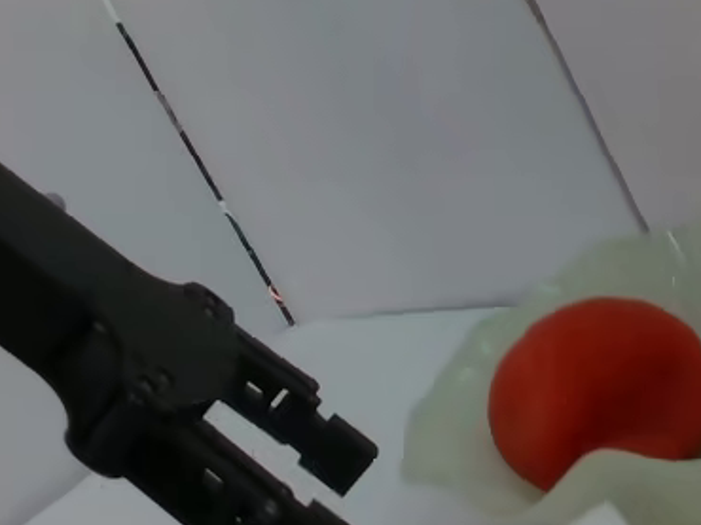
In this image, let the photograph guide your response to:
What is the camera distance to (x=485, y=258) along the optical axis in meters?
0.74

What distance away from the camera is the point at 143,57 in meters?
0.91

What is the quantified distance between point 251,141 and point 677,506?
548 millimetres

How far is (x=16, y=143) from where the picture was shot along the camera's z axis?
855mm

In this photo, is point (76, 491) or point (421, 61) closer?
point (421, 61)

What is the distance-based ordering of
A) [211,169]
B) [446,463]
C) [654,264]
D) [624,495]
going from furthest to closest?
[211,169], [654,264], [446,463], [624,495]

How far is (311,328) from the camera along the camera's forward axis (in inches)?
36.22

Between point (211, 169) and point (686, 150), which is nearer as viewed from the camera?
point (686, 150)

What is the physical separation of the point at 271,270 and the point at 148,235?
0.10m

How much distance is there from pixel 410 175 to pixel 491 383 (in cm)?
28.5

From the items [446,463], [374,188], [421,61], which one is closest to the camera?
[446,463]

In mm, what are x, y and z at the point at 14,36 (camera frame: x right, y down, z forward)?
(-249, -168, 855)

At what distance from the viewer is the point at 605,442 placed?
0.44 m

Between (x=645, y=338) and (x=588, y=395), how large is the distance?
3.3 centimetres

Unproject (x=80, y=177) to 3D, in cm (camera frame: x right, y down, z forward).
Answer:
(-20.5, -6.5, 88.0)

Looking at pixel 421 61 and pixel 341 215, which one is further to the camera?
pixel 341 215

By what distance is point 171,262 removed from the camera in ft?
3.00

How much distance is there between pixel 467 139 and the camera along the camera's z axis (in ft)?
2.26

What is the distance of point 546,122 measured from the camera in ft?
2.08

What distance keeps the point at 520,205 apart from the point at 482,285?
84mm

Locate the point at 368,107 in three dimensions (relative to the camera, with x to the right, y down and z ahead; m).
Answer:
(0.012, -0.101, 0.743)

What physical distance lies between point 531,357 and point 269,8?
1.271 feet

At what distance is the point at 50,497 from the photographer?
2.854 feet
